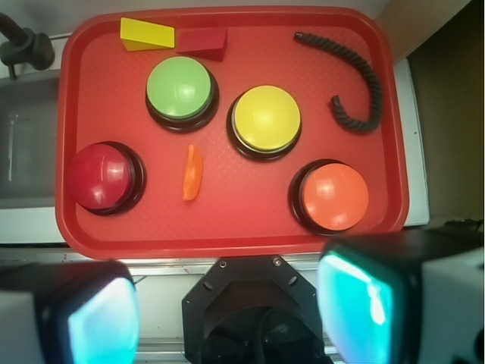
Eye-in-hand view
open gripper how much for the orange button seen at 336,193?
about 7 centimetres
teleop here, will the green button seen at 179,83 fit between the pads at 10 centimetres open? Reply YES or NO.
YES
Quick check: width of the yellow button seen at 267,113?
about 7 centimetres
From where this photo was taken, how far away is the yellow button seen at 267,113?
about 28 centimetres
